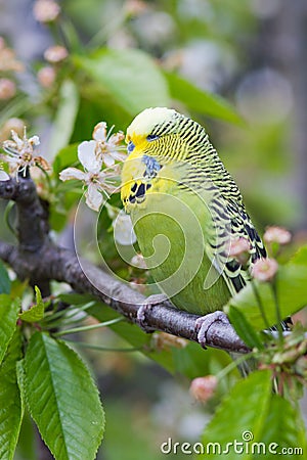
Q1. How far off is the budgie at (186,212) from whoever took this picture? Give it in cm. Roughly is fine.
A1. Estimated at 53 cm.

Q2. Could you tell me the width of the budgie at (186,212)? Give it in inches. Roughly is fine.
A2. Around 2 in, I'd say.

